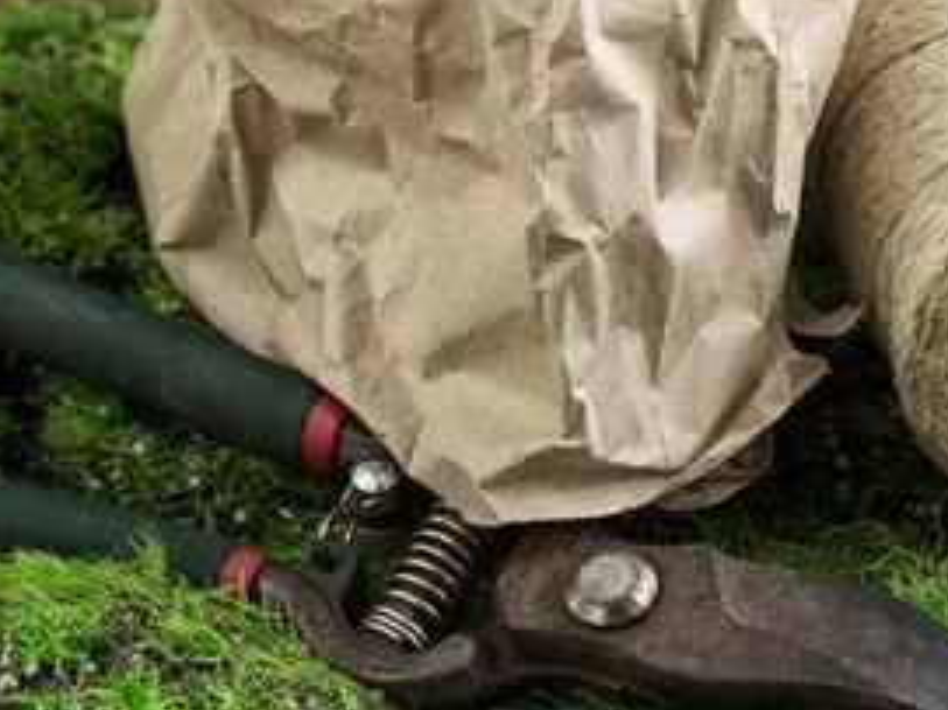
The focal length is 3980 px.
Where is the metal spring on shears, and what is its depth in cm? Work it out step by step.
Position in the image: (432, 582)
Edges: (393, 641), (467, 522)
Size in the image = sqrt((467 - 393)**2 + (641 - 522)**2) = 140 px
Physical size ~ 2.2 cm
Distance from the camera = focal length * physical size / size in the image = 3980 * 2.2 / 140 = 62.5 cm
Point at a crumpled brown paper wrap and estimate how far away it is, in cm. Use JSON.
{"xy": [498, 57], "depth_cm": 63.9}
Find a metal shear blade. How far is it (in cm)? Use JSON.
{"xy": [697, 645], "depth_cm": 61.0}
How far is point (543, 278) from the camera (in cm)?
63.3
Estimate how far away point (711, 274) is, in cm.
65.2
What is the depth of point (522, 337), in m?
0.640
